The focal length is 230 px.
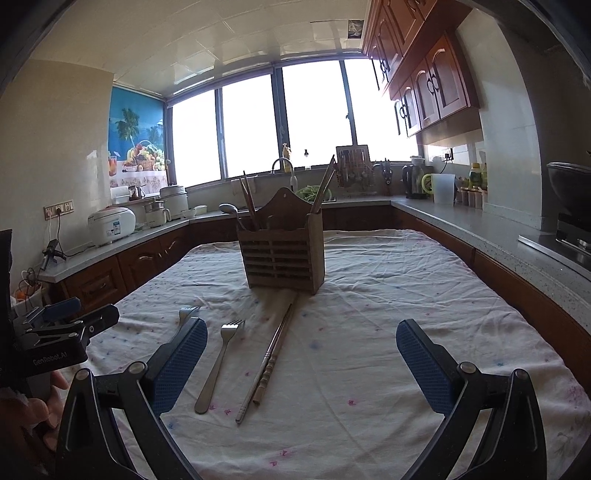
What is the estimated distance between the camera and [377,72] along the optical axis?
1.408 m

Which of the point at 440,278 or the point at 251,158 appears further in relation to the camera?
the point at 251,158

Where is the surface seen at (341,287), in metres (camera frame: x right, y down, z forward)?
(0.074, 0.061, 0.398)

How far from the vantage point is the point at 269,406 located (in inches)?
6.94

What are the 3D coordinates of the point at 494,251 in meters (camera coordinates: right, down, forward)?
(0.407, -0.004, 0.347)

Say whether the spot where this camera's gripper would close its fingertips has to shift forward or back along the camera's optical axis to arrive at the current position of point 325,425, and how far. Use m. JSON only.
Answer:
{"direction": "forward", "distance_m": 0.021}

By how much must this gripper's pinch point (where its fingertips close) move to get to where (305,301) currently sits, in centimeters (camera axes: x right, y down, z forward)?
(0.7, 4.2, 24.0)

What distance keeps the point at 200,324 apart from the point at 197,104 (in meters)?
2.749

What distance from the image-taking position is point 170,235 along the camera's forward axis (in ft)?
4.417

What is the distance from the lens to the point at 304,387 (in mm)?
198

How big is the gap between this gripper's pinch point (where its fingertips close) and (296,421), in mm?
113

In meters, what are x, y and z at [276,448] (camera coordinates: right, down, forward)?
(-0.019, 0.156, 0.131)

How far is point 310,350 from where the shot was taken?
0.827 feet

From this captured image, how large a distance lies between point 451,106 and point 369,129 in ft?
3.946

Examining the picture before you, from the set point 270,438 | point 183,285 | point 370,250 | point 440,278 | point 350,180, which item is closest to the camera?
point 270,438

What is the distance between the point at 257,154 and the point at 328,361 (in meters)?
2.187

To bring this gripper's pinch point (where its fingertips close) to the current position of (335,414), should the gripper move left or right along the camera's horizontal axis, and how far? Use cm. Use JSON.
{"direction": "right", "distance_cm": 3.0}

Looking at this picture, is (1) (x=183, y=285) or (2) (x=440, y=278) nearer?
(2) (x=440, y=278)

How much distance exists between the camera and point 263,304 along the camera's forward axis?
1.225 feet

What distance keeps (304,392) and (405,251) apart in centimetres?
45.1

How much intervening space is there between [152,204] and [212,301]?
1.483m

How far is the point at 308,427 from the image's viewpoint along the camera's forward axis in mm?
150

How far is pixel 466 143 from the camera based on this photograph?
103.2 centimetres

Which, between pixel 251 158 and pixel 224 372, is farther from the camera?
pixel 251 158

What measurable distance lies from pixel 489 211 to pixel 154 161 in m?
2.724

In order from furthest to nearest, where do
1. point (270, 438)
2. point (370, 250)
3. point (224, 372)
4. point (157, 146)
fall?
point (157, 146)
point (370, 250)
point (224, 372)
point (270, 438)

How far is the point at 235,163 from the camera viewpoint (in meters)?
2.131
